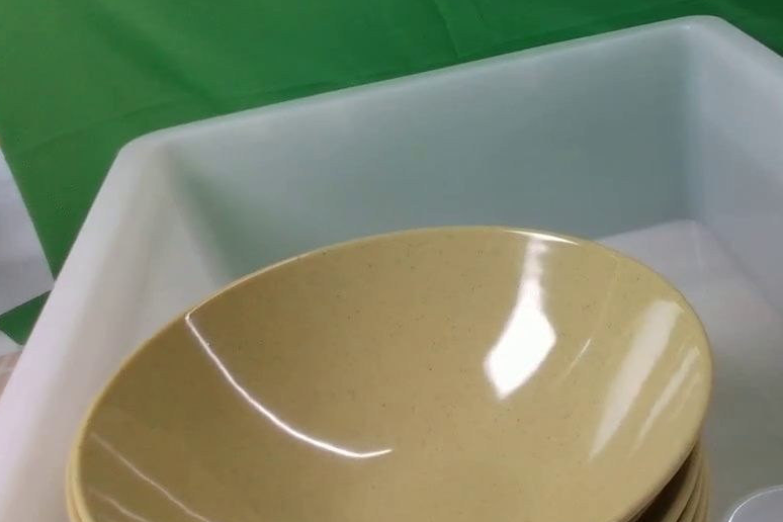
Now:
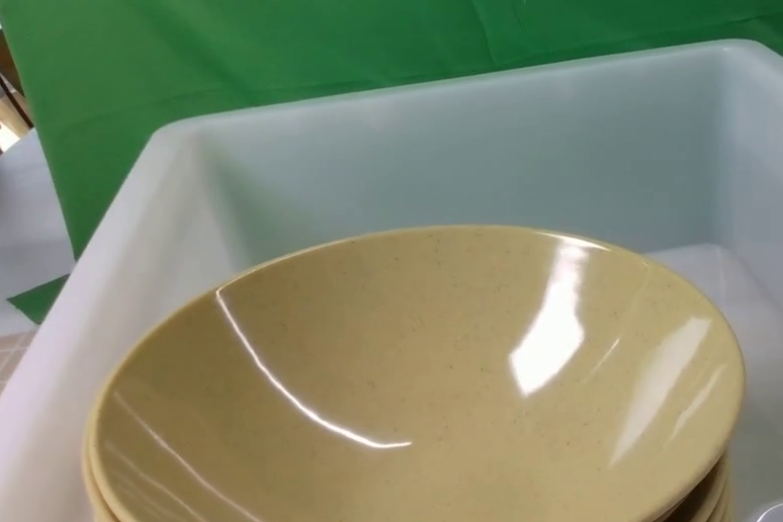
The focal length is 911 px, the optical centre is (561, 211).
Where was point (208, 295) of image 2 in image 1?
[179, 321]
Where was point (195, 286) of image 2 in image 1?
[168, 309]
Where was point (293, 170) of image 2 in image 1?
[263, 177]
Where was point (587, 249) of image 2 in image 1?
[557, 244]
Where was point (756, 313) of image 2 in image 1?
[732, 287]
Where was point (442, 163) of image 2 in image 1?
[412, 159]
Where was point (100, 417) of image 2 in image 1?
[81, 454]
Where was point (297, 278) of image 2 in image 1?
[271, 294]
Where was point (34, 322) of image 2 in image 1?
[17, 343]
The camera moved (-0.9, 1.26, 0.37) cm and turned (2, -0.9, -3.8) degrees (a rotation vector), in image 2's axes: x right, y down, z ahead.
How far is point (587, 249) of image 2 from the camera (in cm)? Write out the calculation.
In image 1: (557, 244)
Lens distortion: small
Without the rotation = (557, 244) rotated by (-2, 0.9, 3.8) degrees = (568, 276)
Shift in y = 276 − 249 = 27 px
Pixels from centre = 276 − 211 = 65 px
Depth = (focal length × move down − pixels from centre × move ahead) / shift = (911 × 1.26 − 65 × 0.37) / 27 = (1147.86 − 24.05) / 27 = 1123.81 / 27 = 41.6 cm
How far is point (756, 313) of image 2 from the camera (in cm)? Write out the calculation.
In image 1: (732, 287)
Lens distortion: small
Without the rotation = (732, 287) rotated by (-2, 0.9, 3.8) degrees = (741, 331)
Shift in y = 331 − 313 = 18 px
Pixels from centre = 331 − 211 = 120 px
Depth = (focal length × move down − pixels from centre × move ahead) / shift = (911 × 1.26 − 120 × 0.37) / 18 = (1147.86 − 44.4) / 18 = 1103.46 / 18 = 61.3 cm
